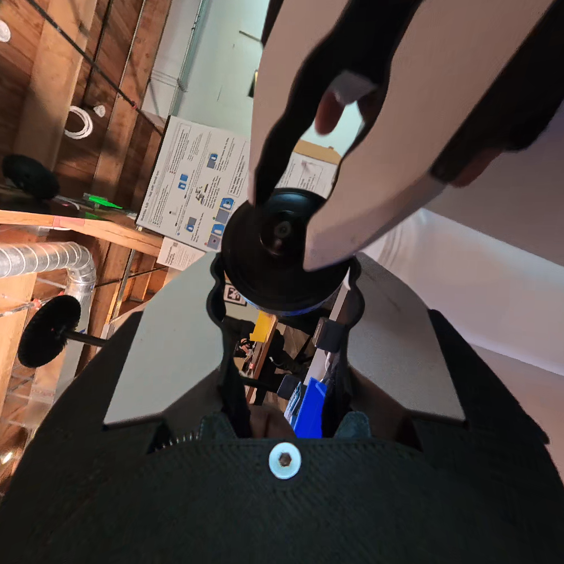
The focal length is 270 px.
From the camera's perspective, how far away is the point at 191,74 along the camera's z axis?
428.3 cm

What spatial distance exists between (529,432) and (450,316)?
0.122 meters

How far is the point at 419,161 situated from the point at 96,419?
9.7 centimetres

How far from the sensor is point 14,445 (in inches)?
158.72

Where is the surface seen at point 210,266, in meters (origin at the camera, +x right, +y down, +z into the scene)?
(-0.029, -0.007, 0.113)

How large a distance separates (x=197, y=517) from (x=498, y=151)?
111mm

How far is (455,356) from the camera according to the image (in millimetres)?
73

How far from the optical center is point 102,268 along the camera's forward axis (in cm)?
434.4

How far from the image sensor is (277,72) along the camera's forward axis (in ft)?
0.304

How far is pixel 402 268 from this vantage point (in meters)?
0.153

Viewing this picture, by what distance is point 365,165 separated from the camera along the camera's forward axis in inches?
2.98

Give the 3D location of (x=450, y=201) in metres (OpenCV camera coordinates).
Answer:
(0.275, -0.132, 0.429)

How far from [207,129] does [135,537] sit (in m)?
0.738

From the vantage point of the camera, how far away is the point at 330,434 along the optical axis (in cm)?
46.3

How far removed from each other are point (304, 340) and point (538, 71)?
3547mm

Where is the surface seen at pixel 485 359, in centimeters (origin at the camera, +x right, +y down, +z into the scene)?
(21.9, 8.2, 28.7)

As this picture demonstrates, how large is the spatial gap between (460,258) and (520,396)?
188mm

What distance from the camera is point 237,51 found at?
4280 mm
